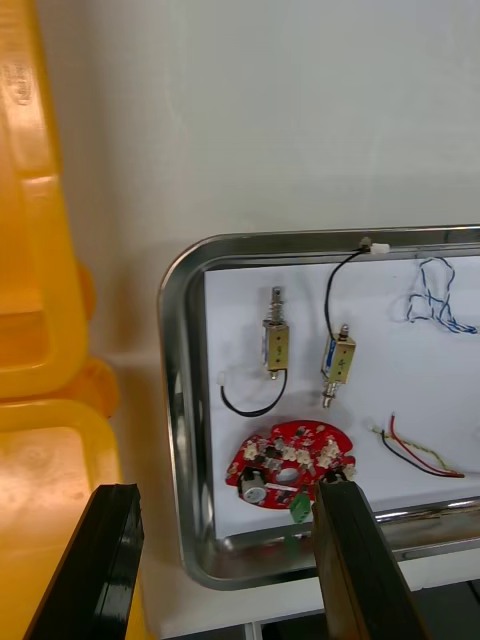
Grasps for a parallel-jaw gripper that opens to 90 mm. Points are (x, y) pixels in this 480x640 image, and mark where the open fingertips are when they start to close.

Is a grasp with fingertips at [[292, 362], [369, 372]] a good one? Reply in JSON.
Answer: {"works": true}

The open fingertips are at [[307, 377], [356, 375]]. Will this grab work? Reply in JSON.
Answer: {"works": true}

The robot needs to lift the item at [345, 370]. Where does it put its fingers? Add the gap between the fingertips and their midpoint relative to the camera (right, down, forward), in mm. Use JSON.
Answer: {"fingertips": [[307, 368], [355, 368]], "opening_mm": 35, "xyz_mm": [70, 40, 270]}

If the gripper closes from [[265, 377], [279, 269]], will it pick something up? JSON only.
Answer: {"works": true}

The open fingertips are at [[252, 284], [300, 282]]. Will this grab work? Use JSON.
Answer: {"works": false, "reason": "slips"}

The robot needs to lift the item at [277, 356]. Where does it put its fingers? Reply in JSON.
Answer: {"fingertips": [[245, 324], [301, 327]]}

